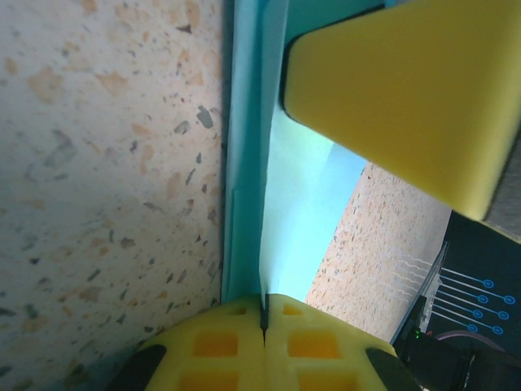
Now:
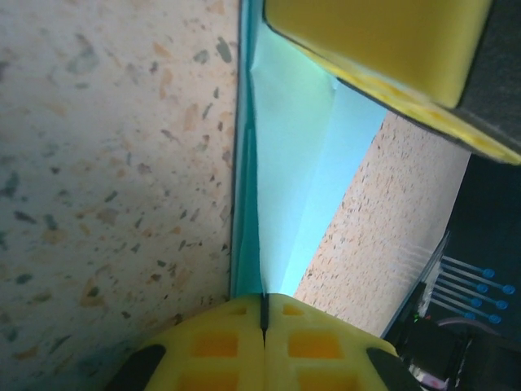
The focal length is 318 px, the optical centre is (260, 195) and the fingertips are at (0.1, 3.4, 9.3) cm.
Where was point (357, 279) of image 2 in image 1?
[355, 305]
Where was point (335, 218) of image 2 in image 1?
[328, 252]
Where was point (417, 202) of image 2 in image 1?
[411, 221]
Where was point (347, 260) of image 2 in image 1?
[342, 289]
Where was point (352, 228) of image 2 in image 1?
[346, 259]
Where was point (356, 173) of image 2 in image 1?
[347, 206]
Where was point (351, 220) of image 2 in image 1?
[344, 251]
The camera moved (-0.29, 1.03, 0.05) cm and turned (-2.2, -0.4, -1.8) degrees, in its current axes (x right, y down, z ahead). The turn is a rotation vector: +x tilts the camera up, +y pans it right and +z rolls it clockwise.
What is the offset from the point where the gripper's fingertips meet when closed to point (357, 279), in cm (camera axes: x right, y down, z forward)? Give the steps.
In image 1: (355, 305)
Lens distortion: small
Corrected for the turn = (355, 305) rotated by (2.2, 0.4, 1.8) degrees = (353, 295)
Disparity in y = 295 - 279 = 16 px
Pixels from centre = 295 - 195 = 100 px
Depth = (focal length * move down - pixels from centre * move ahead) / disparity = (318 * 1.03 - 100 * 0.05) / 16 = (327.54 - 5) / 16 = 322.54 / 16 = 20.2 cm
Right of the camera = (x - centre x) * depth / focal length = (357 - 260) * 20.2 / 318 = 6.2 cm
Down from the camera = (y - centre y) * depth / focal length = (279 - 195) * 20.2 / 318 = 5.3 cm
From the fingertips = (right, down, depth) - fingertips = (6.2, 5.3, 20.2) - (0.1, 3.4, 9.3) = (6.1, 1.9, 10.9) cm
If I closed now, would that point be between the fingertips? no
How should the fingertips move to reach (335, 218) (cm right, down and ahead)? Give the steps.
In image 1: (328, 252)
Lens distortion: small
Corrected for the turn = (328, 252) rotated by (2.2, 0.4, 1.8) degrees = (328, 242)
Disparity in y = 242 - 218 = 24 px
Pixels from centre = 242 - 195 = 47 px
Depth = (focal length * move down - pixels from centre * move ahead) / disparity = (318 * 1.03 - 47 * 0.05) / 24 = (327.54 - 2.35) / 24 = 325.19 / 24 = 13.5 cm
Right of the camera = (x - centre x) * depth / focal length = (335 - 260) * 13.5 / 318 = 3.2 cm
Down from the camera = (y - centre y) * depth / focal length = (218 - 195) * 13.5 / 318 = 1.0 cm
From the fingertips = (right, down, depth) - fingertips = (3.2, 1.0, 13.5) - (0.1, 3.4, 9.3) = (3.1, -2.4, 4.2) cm
If I closed now, would that point be between the fingertips? no
